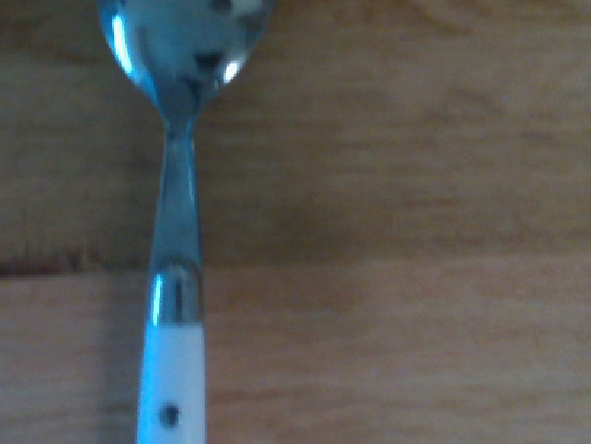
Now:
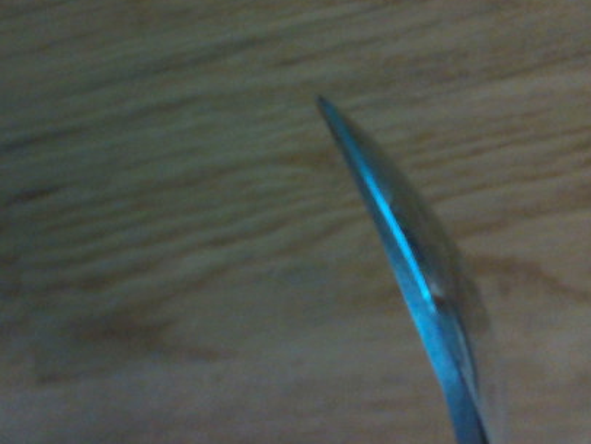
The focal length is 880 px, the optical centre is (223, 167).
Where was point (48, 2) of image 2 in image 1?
out of view
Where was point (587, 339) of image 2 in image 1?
[446, 73]
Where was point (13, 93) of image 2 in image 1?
out of view
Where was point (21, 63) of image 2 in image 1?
out of view
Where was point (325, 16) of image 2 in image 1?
out of view
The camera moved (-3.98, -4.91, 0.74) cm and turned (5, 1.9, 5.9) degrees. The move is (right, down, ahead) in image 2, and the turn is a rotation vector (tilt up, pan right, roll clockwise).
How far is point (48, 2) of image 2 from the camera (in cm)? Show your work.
Same point in image 1: out of view, so can't triangulate
Estimated depth ≈ 22.2 cm
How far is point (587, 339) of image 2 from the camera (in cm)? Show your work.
Same point in image 1: (446, 73)
Lens distortion: small
With the camera's turn undone = (446, 73) rotated by (-5, -1.9, -5.9) degrees = (407, 130)
Shift in y = 130 - 339 = -209 px
Pixels from centre = 130 - 167 = -37 px
Depth = (focal length · move down - pixels from centre · move ahead) / shift = (880 · (-4.91) - (-37) · 0.74) / (-209) = (-4320.8 - (-27.38)) / (-209) = -4293.42 / (-209) = 20.5 cm
